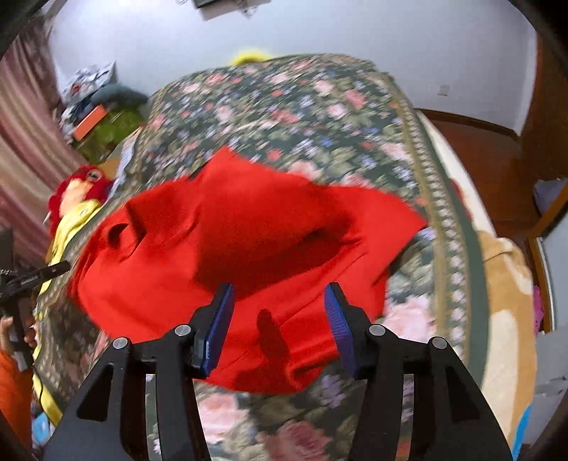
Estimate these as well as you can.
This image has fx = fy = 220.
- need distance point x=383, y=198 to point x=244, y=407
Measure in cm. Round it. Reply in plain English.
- Roughly 23 cm in a straight line.
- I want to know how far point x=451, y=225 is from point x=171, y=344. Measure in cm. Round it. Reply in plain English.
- About 28 cm.
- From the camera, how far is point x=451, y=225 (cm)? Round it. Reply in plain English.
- Around 19 cm.
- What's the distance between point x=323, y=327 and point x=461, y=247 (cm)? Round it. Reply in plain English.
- I'd say 17 cm.
